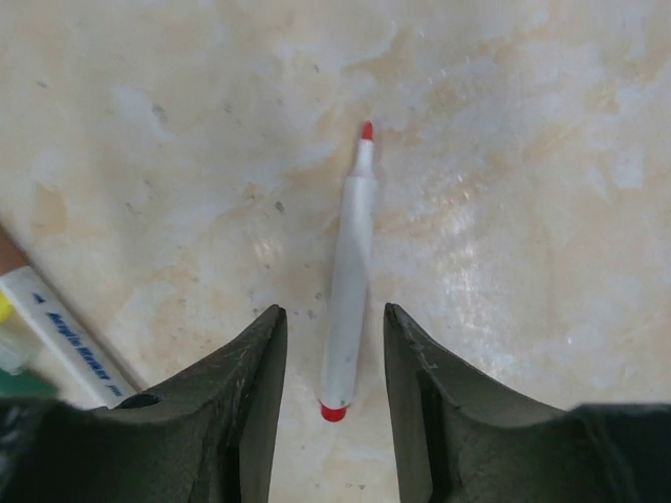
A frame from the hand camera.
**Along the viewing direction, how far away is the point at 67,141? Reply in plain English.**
Roughly 17.1 centimeters.

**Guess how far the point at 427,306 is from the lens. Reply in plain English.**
17.6 centimeters from the camera.

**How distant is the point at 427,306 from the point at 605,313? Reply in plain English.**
Roughly 7.1 centimeters in a straight line.

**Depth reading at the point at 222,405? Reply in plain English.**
7.4 centimeters from the camera.

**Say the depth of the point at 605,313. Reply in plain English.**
17.5 centimeters or so.

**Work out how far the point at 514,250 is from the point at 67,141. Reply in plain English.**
Looks like 17.4 centimeters.

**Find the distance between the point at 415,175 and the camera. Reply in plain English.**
The point at 415,175 sits about 17.0 centimeters away.

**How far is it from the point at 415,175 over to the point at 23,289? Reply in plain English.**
It's about 15.2 centimeters.

